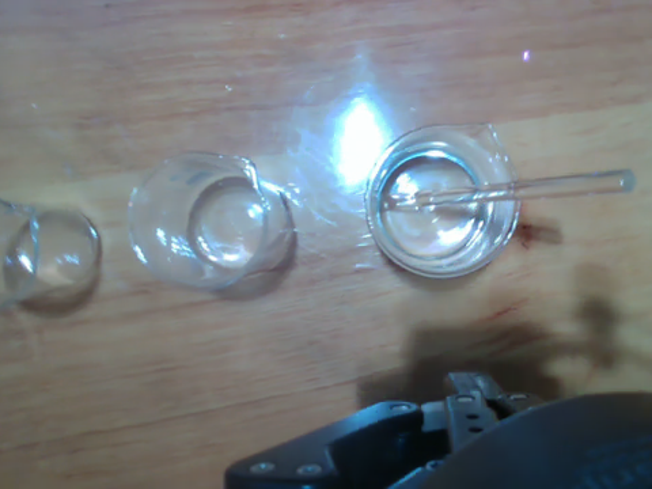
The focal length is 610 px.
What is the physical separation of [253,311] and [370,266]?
0.09 meters

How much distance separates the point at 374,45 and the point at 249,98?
3.88 inches

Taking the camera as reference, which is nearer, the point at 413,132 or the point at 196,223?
the point at 413,132

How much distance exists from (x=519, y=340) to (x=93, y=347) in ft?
1.03

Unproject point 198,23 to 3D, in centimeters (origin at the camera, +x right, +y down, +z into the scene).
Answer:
(-9.2, -16.0, 45.4)

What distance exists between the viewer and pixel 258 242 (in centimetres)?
45.6

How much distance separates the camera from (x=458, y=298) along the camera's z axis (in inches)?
17.52

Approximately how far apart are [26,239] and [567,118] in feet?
1.33

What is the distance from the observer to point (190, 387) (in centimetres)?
46.2

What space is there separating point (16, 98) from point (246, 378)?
265 mm

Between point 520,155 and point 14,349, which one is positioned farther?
point 14,349

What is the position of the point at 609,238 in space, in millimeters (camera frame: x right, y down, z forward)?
(205, -4, 434)

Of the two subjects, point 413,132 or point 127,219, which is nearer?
point 413,132

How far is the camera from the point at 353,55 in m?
0.45

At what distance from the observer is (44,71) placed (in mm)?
465

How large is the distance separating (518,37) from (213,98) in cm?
22.4

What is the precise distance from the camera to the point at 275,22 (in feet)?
1.48

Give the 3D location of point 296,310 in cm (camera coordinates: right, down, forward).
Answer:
(-2.1, 4.9, 45.5)

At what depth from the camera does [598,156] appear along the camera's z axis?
1.420ft

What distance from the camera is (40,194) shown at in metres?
0.47

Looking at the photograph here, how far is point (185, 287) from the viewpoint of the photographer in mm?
461
